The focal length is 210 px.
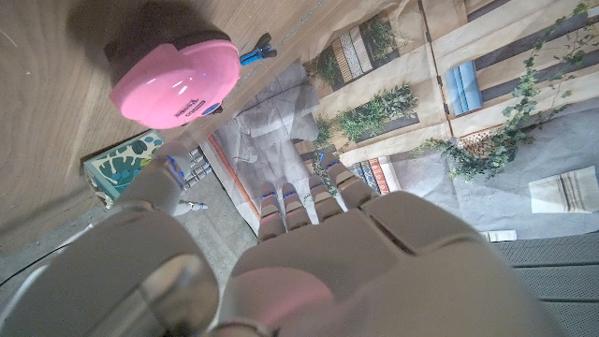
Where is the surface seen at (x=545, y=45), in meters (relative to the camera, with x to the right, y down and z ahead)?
(0.562, -0.264, 0.472)

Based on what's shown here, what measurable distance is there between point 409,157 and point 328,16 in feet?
1.518

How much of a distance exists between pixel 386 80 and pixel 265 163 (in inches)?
23.72

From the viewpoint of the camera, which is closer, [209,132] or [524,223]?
[524,223]

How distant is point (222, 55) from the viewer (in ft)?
0.608

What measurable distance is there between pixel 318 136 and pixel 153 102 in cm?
67.2

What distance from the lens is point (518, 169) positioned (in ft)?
1.914

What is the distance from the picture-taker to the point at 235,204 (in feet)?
4.163

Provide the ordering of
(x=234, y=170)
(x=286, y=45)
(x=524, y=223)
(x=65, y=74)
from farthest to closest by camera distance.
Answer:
(x=234, y=170) > (x=524, y=223) > (x=286, y=45) > (x=65, y=74)

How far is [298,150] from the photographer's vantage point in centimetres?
92.4

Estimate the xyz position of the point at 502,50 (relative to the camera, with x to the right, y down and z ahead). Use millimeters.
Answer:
(496, -271, 502)

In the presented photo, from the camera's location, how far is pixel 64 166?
33.9 centimetres

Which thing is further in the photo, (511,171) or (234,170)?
(234,170)

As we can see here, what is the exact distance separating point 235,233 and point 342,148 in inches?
31.86

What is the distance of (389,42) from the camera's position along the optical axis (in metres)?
0.589

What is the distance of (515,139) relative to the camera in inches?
22.17

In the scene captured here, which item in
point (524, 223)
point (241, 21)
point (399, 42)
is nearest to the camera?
point (241, 21)

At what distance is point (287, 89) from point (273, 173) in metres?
0.378

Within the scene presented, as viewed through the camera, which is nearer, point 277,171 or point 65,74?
point 65,74

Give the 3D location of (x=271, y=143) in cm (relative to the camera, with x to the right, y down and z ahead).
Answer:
(-10.3, -12.3, 94.3)

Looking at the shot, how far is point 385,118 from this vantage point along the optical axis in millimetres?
681

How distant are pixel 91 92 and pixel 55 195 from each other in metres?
0.376

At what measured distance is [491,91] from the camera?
540 mm
